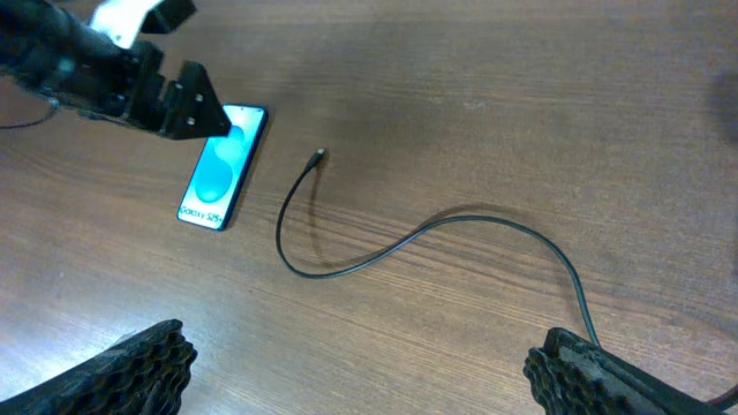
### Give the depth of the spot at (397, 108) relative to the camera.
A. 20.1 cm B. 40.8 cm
B.

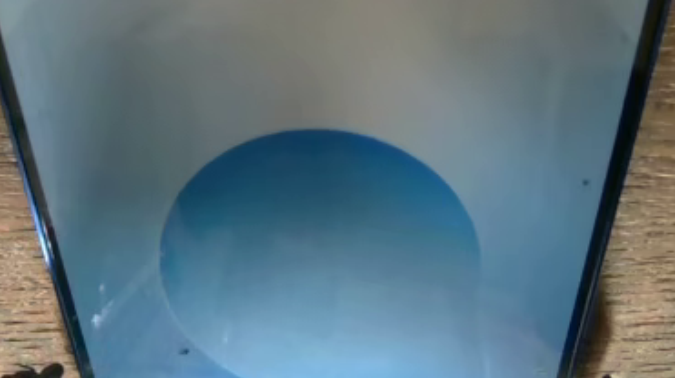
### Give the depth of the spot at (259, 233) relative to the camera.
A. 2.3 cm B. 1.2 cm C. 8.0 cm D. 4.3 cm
C.

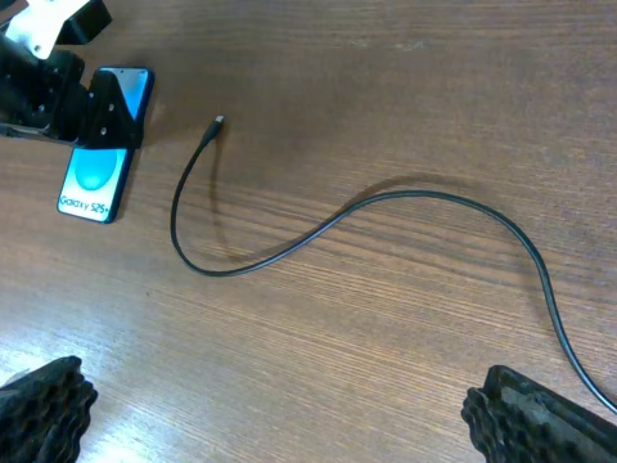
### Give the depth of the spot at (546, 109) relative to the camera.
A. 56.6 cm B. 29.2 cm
B.

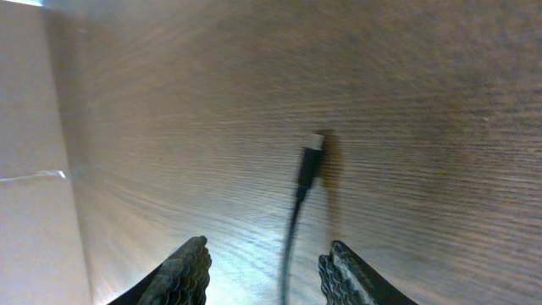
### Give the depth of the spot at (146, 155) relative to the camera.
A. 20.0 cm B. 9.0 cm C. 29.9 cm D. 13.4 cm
C.

